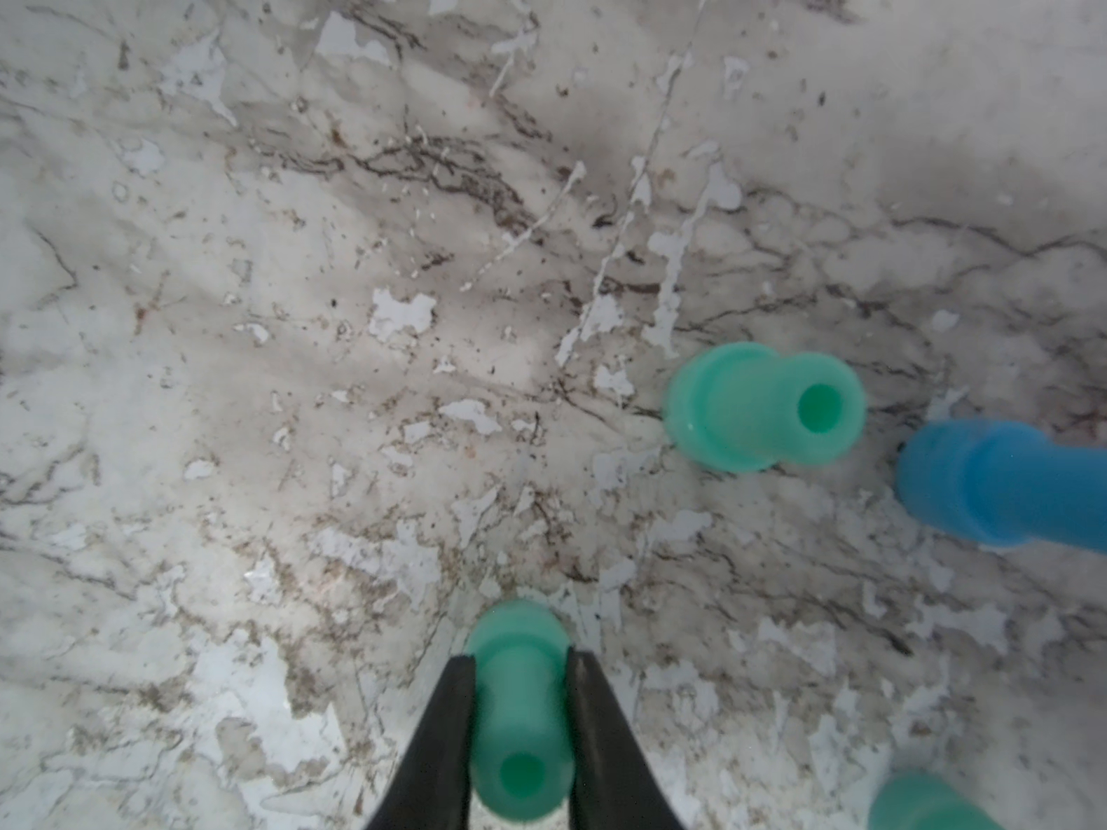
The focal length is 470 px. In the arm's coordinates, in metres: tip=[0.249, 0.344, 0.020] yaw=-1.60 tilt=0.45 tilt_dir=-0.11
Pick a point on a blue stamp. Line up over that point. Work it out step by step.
Blue stamp: pixel (1032, 488)
Where the gripper would land: (511, 686)
Error right in the picture ≈ 0.101 m
Error up in the picture ≈ 0.039 m
Picture right, in the arm's axes = (cos(yaw), sin(yaw)) = (cos(-1.60), sin(-1.60)) = (-0.029, -1.000)
Picture up, in the arm's axes = (-sin(yaw), cos(yaw)) = (1.000, -0.029)
Move = error right * picture right + error up * picture up = 0.101 * (-0.029, -1.000) + 0.039 * (1.000, -0.029) = (0.036, -0.102) m
New position = tip + move = (0.249, 0.344) + (0.036, -0.102) = (0.285, 0.242) m
Length of the move = sqrt(0.036^2 + (-0.102)^2) = 0.108 m
Lined up to begin with (within 0.02 m)? 0.108 >= 0.02, so no
